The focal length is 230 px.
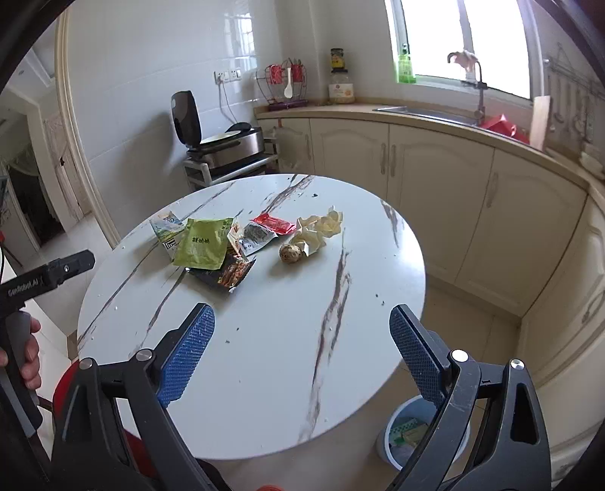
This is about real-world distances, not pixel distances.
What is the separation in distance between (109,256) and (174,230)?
0.21 m

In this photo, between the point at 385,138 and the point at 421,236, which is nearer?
the point at 385,138

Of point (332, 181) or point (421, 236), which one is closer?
point (332, 181)

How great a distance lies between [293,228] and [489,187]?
0.76 metres

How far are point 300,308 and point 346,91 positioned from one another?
142.2cm

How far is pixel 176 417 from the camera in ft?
0.46

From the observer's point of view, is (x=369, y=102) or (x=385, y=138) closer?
(x=385, y=138)

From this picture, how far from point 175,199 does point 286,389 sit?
47.04 inches

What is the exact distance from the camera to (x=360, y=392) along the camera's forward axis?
0.15 meters

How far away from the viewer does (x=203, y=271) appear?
280 mm

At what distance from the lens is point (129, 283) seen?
290mm

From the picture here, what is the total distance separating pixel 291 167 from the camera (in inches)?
49.99

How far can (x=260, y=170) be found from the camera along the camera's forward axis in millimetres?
1141

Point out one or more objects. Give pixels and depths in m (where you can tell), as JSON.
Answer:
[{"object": "table", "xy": [264, 358], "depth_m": 0.190}, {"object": "bin", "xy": [383, 440]}]

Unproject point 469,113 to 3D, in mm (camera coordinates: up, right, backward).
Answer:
(698, 914, -863)

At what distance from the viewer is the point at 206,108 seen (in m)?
1.02

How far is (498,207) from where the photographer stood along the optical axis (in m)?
0.62

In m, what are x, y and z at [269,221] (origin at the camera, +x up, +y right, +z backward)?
(0.034, -0.048, -0.358)
